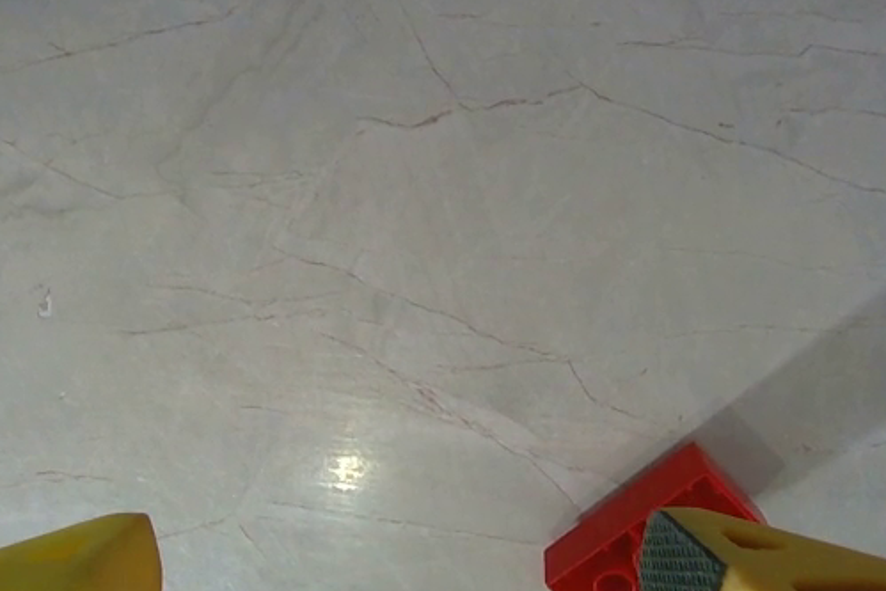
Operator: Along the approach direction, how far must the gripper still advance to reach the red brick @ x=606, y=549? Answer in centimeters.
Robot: Roughly 9.1 centimeters.
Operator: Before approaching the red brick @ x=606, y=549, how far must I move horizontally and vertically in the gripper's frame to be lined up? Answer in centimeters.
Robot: Right by 6.6 centimeters, down by 9.7 centimeters.
